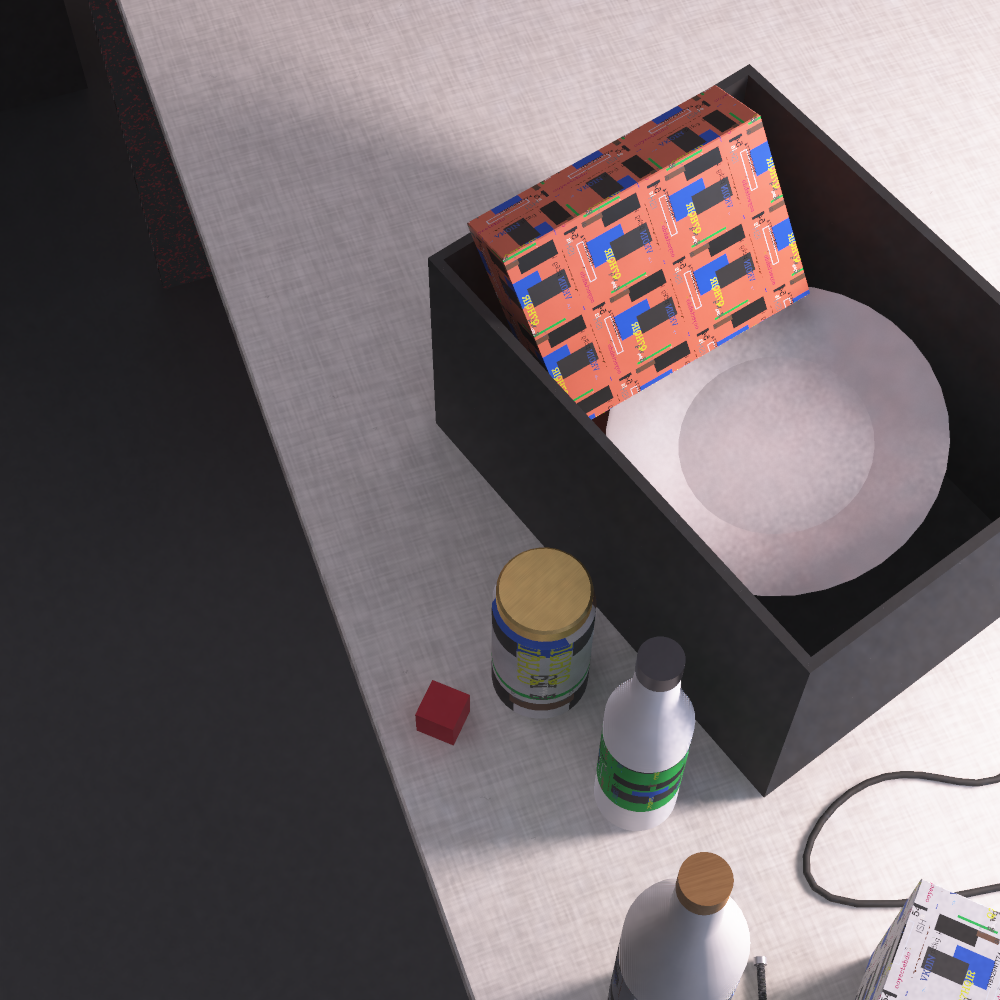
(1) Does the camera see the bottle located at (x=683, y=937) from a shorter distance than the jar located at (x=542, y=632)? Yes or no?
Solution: Yes
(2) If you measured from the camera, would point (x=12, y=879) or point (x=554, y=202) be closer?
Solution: Point (x=12, y=879) and point (x=554, y=202) differ in depth, and the closer of them is point (x=554, y=202).
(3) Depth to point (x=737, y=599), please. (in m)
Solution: Measured from the camera, point (x=737, y=599) is 1.17 m away.
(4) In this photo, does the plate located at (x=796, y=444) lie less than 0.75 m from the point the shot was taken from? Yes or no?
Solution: No
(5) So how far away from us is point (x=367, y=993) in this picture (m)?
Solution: Along the camera's viewing axis, point (x=367, y=993) is 2.09 m out.
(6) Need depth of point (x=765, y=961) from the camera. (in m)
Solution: The distance between the camera and point (x=765, y=961) comes out to 1.26 m.
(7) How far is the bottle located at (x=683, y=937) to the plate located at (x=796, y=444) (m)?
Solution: Taking depth into account, the bottle located at (x=683, y=937) and the plate located at (x=796, y=444) are 0.44 m apart.
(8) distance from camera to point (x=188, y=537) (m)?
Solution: Point (x=188, y=537) appears at a camera distance of 2.38 m.
